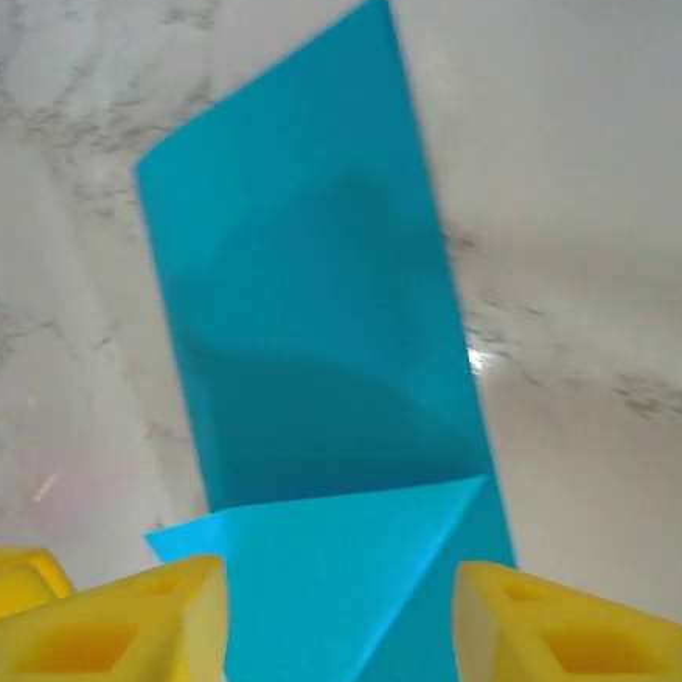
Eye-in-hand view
forward fingertip travel left to the teal paper @ x=341, y=581:
45 millimetres
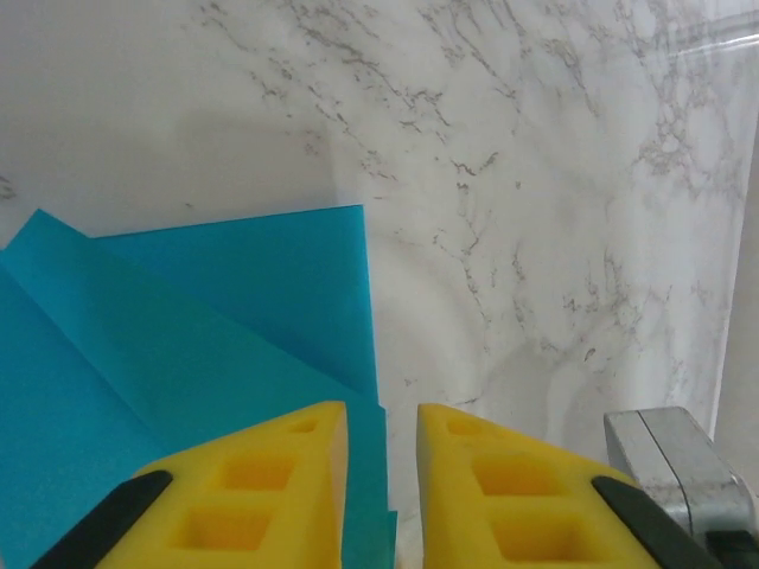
forward fingertip travel left to the teal paper sheet @ x=180, y=344:
14 millimetres
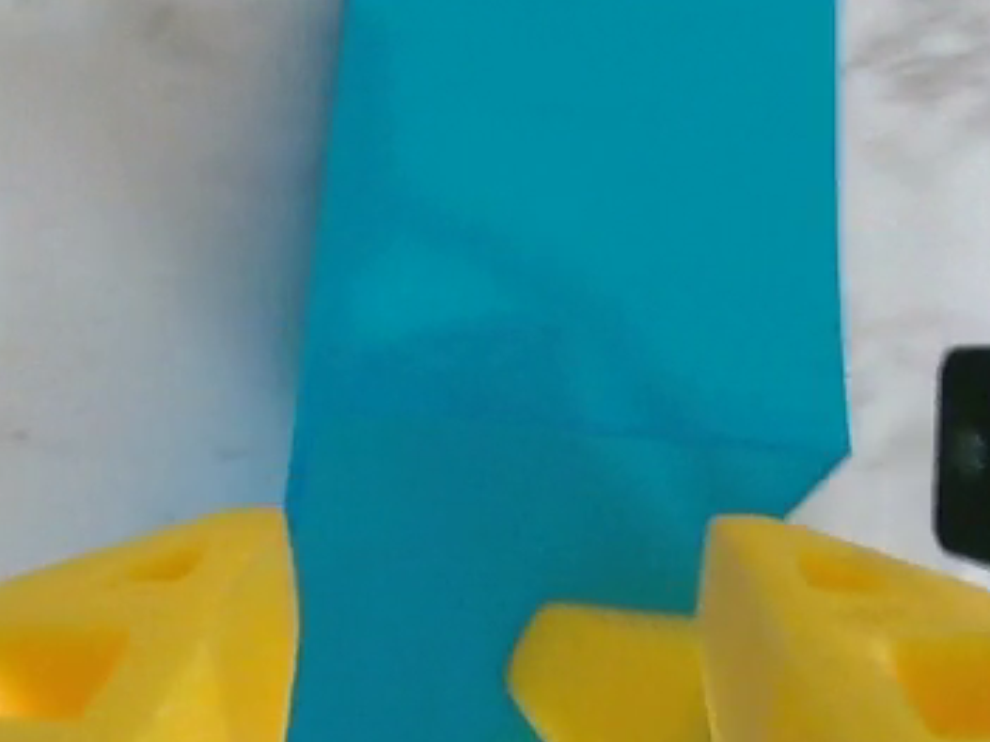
forward fingertip travel left to the teal paper @ x=576, y=337:
84 millimetres
